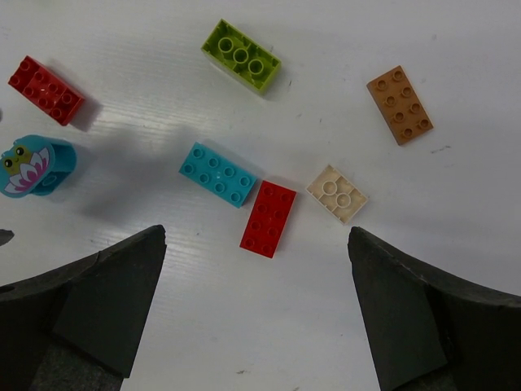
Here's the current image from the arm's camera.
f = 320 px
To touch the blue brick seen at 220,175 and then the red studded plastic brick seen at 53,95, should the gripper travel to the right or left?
left

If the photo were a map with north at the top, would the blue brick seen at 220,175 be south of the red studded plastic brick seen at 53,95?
yes

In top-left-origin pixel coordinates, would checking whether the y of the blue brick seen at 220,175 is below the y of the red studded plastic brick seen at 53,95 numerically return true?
no

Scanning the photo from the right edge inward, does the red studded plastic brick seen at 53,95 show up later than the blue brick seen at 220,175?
yes

